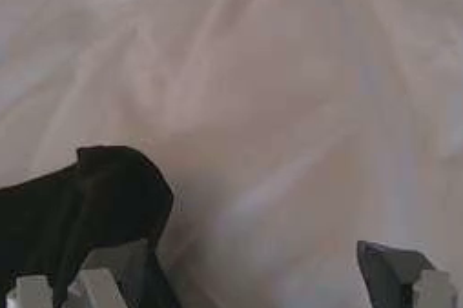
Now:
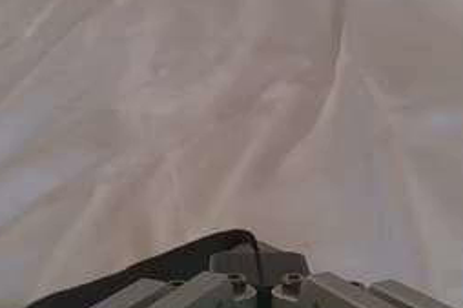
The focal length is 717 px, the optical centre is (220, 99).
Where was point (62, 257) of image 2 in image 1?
[53, 132]
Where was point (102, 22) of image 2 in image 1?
out of view
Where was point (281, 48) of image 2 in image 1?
out of view
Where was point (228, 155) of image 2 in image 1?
[198, 13]
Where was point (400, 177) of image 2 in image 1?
out of view
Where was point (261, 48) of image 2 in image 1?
out of view
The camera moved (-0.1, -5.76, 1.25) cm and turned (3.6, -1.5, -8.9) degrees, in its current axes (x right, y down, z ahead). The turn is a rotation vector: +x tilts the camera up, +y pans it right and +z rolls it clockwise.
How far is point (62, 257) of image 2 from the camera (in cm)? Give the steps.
Same point in image 1: (53, 132)
Lens distortion: small
With the camera's turn undone = (53, 132) rotated by (-3.6, 1.5, 8.9) degrees = (65, 152)
Disparity in y = 152 - 257 = -105 px
Pixels from centre = 152 - 99 = 53 px
Depth = (focal length · move down - pixels from centre · move ahead) / disparity = (717 · (-5.76) - 53 · 1.25) / (-105) = (-4129.92 - 66.25) / (-105) = -4196.17 / (-105) = 40.0 cm
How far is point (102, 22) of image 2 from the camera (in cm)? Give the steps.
Same point in image 1: out of view, so can't triangulate
Depth ≈ 64.7 cm
